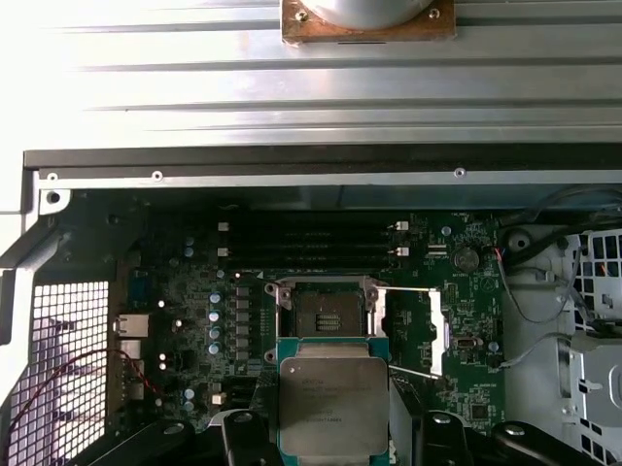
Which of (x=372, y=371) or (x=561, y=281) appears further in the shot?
(x=561, y=281)

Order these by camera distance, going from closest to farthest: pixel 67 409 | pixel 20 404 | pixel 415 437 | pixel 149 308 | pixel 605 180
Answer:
pixel 415 437, pixel 605 180, pixel 20 404, pixel 67 409, pixel 149 308

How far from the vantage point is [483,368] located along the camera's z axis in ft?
1.016

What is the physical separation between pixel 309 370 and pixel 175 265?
0.211 meters

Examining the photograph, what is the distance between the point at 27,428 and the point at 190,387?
121mm

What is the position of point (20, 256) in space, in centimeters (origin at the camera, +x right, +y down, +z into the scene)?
(-14.4, 0.9, 18.8)

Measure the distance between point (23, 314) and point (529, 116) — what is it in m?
0.396

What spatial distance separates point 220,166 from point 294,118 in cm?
18.6

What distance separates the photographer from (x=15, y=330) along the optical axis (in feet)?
0.617

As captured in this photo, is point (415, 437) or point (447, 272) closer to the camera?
point (415, 437)

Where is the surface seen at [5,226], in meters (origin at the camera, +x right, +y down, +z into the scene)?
(-0.144, -0.005, 0.178)

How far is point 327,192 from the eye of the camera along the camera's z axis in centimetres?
25.4

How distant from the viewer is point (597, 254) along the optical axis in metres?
0.290

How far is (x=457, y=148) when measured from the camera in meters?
0.172

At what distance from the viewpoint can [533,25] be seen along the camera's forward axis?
345 mm

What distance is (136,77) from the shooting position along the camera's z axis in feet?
1.153

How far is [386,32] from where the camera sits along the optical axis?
34.6 cm
